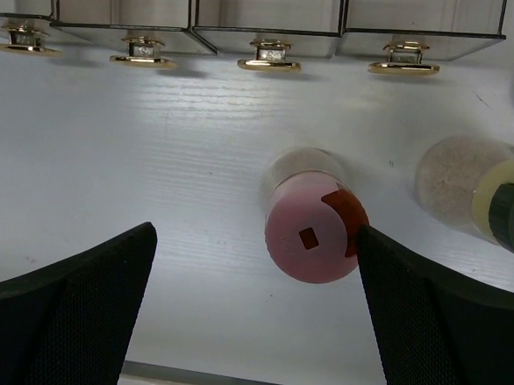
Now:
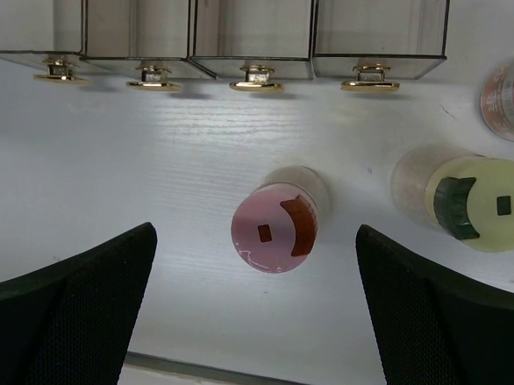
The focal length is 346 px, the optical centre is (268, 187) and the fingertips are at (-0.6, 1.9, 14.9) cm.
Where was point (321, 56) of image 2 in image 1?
[353, 31]
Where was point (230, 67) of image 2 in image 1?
[236, 41]
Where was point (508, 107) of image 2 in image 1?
out of view
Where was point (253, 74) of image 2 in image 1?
[266, 51]
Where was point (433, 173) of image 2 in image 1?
[483, 174]
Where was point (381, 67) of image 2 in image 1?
[419, 47]
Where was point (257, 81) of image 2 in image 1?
[270, 58]
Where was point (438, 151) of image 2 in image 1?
[474, 144]
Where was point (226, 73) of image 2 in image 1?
[230, 47]
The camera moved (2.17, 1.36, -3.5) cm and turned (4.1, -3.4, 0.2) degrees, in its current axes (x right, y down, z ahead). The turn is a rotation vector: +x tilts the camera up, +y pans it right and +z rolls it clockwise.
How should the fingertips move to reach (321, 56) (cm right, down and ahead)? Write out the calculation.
Same point in image 1: (353, 31)
Lens distortion: small
With the camera's turn undone = (353, 31) rotated by (-4.1, 3.4, -0.2) degrees = (372, 57)
Disparity in x = 372 - 321 = 51 px
Pixels from centre = 372 - 268 = 104 px
Depth = (focal length · move right - pixels from centre · move ahead) / disparity = (346 · 2.17 - 104 · (-3.5)) / 51 = (750.82 - (-364)) / 51 = 1114.82 / 51 = 21.9 cm
Right of the camera = (x - centre x) · depth / focal length = (321 - 268) · 21.9 / 346 = 3.4 cm
Down from the camera = (y - centre y) · depth / focal length = (56 - 187) · 21.9 / 346 = -8.3 cm
From the fingertips = (right, down, depth) - fingertips = (3.4, -8.3, 21.9) - (-0.6, 1.9, 14.9) = (4.0, -10.2, 7.0) cm
Would the fingertips close on that exact spot? no
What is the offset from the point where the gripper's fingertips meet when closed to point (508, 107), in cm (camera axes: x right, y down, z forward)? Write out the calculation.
Same point in image 1: out of view, so can't triangulate
Estimated depth ≈ 21.5 cm
Right of the camera ≈ 15.2 cm
Down from the camera ≈ -5.1 cm
From the fingertips = (right, down, depth) - fingertips = (15.2, -5.1, 21.5) - (-0.6, 1.9, 14.9) = (15.8, -7.0, 6.6) cm
Would the fingertips close on that exact spot? no
